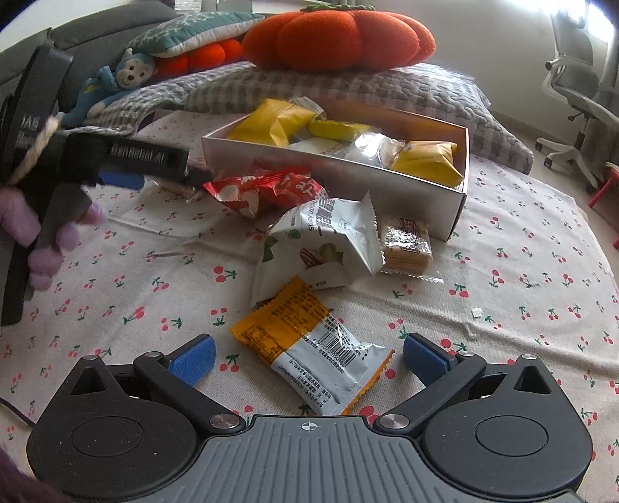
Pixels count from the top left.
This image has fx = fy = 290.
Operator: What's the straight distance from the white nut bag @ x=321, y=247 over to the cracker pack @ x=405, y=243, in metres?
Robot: 0.059 m
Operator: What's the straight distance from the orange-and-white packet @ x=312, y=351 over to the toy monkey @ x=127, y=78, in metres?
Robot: 0.803 m
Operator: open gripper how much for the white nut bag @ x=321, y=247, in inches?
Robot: 2.7 in
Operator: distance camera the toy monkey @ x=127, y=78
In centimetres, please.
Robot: 51.3 cm
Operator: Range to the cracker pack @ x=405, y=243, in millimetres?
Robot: 177 mm
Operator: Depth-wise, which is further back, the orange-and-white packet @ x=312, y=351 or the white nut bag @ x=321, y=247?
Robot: the white nut bag
